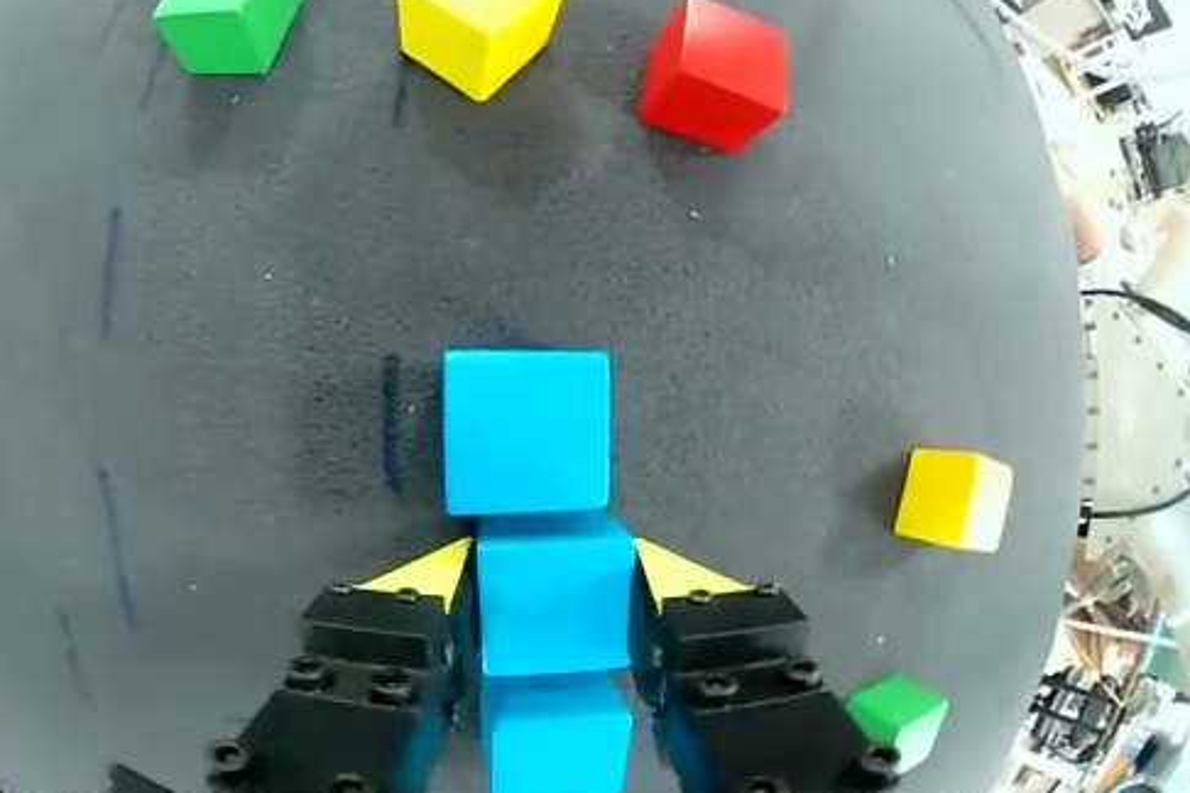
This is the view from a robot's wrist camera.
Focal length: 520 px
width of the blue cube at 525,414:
3.0 cm.
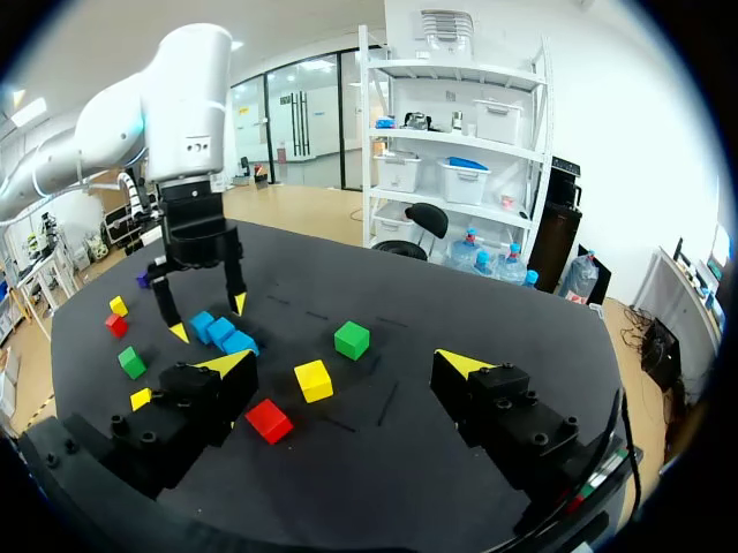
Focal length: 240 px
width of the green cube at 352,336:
3.9 cm.
